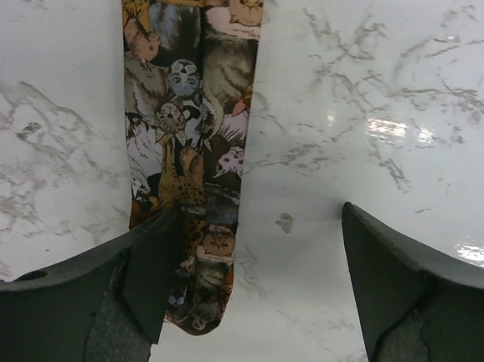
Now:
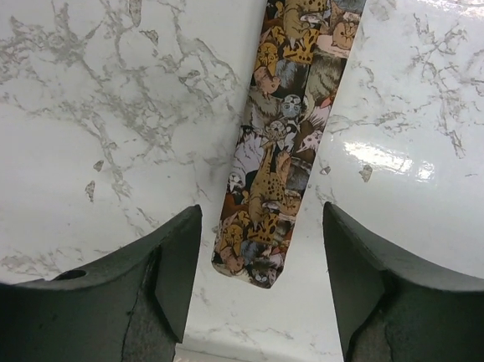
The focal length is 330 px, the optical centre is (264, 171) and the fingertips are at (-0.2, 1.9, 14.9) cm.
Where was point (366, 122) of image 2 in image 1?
[271, 162]
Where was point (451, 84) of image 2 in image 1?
[376, 100]
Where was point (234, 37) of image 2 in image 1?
[68, 74]
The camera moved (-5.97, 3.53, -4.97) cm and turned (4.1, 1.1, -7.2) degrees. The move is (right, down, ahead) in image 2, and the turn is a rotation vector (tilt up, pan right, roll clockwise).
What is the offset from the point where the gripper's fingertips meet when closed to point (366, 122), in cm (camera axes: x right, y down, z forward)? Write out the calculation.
In image 1: (271, 162)
Lens distortion: small
Corrected for the turn = (271, 162) rotated by (-4.1, -1.1, 7.2) degrees = (264, 186)
Shift in x = 264 - 366 = -102 px
Pixels from centre = 264 - 264 = 0 px
Depth = (focal length · move right - pixels from centre · move ahead) / shift = (330 · (-5.97) - 0 · (-4.97)) / (-102) = (-1970.1 - 0) / (-102) = -1970.1 / (-102) = 19.3 cm
Right of the camera = (x - centre x) · depth / focal length = (366 - 264) · 19.3 / 330 = 6.0 cm
Down from the camera = (y - centre y) · depth / focal length = (122 - 171) · 19.3 / 330 = -2.9 cm
Offset = (right, down, depth) - fingertips = (6.0, -2.9, 19.3) - (-0.2, 1.9, 14.9) = (6.2, -4.8, 4.4) cm
Between the fingers? no
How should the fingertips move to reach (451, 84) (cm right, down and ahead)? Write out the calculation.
In image 1: (376, 100)
Lens distortion: small
Corrected for the turn = (376, 100) rotated by (-4.1, -1.1, 7.2) degrees = (374, 139)
Shift in x = 374 - 451 = -77 px
Pixels from centre = 374 - 264 = 110 px
Depth = (focal length · move right - pixels from centre · move ahead) / shift = (330 · (-5.97) - 110 · (-4.97)) / (-77) = (-1970.1 - (-546.7)) / (-77) = -1423.4 / (-77) = 18.5 cm
Right of the camera ≈ 10.7 cm
Down from the camera ≈ -4.9 cm
Offset = (right, down, depth) - fingertips = (10.7, -4.9, 18.5) - (-0.2, 1.9, 14.9) = (10.9, -6.8, 3.6) cm
Between the fingers? no
